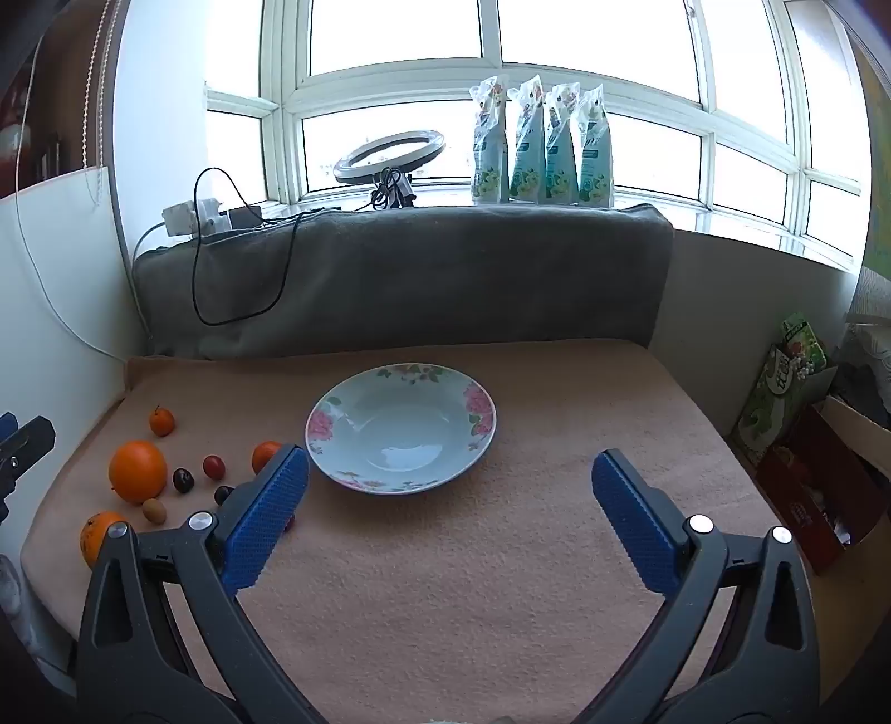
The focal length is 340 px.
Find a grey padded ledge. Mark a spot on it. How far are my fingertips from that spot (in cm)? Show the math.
Where the fingertips would meet: pixel (450, 446), depth ≈ 12.9 cm
Grey padded ledge: pixel (401, 279), depth ≈ 39.4 cm
Forward = object depth - fingertip depth = 39.4 - 12.9 = 26.5 cm
Right of the fingertips ≈ -5.5 cm
Down from the fingertips ≈ -12.1 cm
Distance = √(forward² + right² + down²) = √(26.5² + (-5.5)² + (-12.1)²) = 29.6 cm
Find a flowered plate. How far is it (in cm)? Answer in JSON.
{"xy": [401, 429], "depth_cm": 33.4}
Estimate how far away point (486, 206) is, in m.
0.387
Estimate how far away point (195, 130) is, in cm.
48.0
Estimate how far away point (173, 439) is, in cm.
31.6
